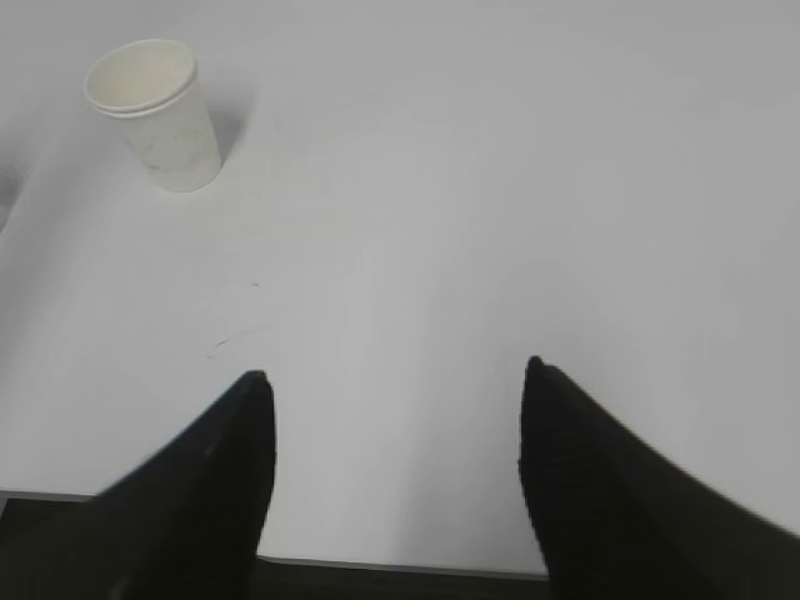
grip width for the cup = 6.4 cm
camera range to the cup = 39.7 cm
